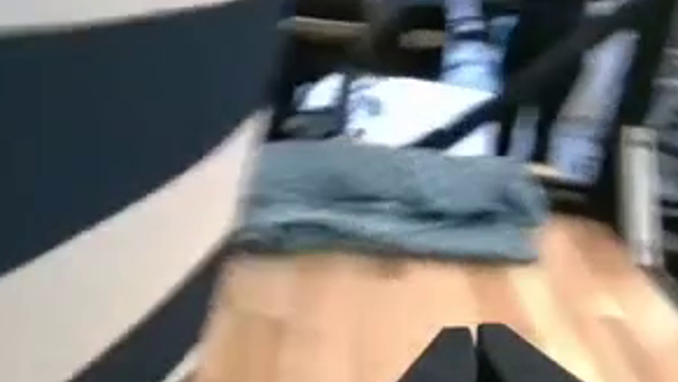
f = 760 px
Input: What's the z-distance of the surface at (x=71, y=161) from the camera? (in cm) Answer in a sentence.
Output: The camera sees the surface at (x=71, y=161) at a depth of 21.2 centimetres.
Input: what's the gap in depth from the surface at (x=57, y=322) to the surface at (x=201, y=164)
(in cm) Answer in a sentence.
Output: Taking the surface at (x=57, y=322) as the reference, the surface at (x=201, y=164) is farther away by 7.2 centimetres.
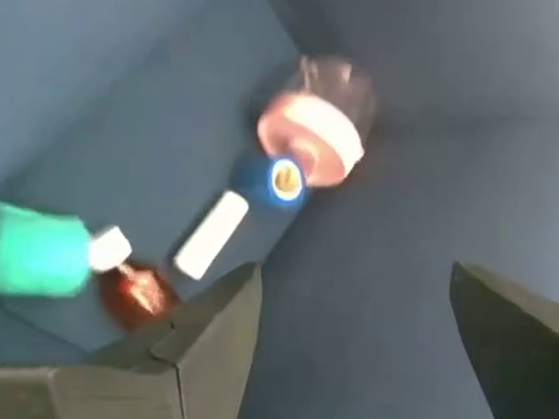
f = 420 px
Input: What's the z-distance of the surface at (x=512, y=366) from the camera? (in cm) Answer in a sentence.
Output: The camera sees the surface at (x=512, y=366) at a depth of 7.4 centimetres.
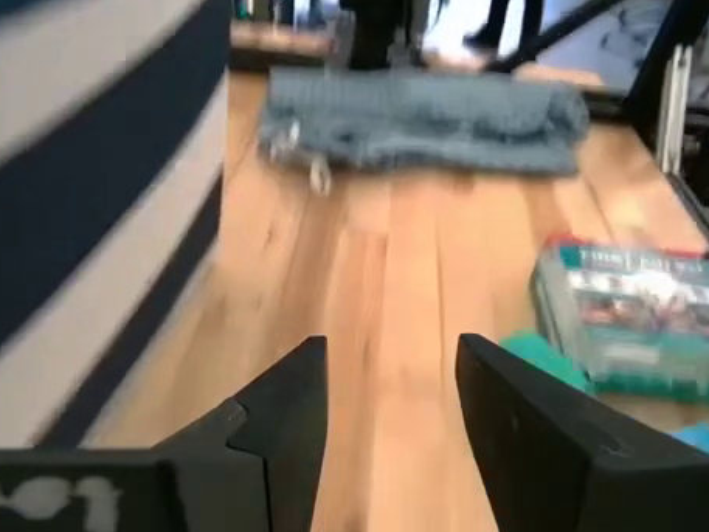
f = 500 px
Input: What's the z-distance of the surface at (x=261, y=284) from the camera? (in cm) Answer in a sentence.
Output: The camera sees the surface at (x=261, y=284) at a depth of 39.8 centimetres.
